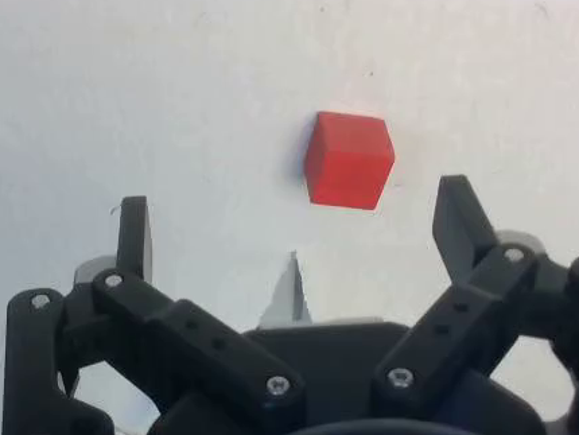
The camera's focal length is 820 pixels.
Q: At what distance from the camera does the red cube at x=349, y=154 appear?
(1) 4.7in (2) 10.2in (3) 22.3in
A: 3
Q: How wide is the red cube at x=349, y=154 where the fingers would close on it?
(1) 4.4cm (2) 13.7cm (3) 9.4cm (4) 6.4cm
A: 4
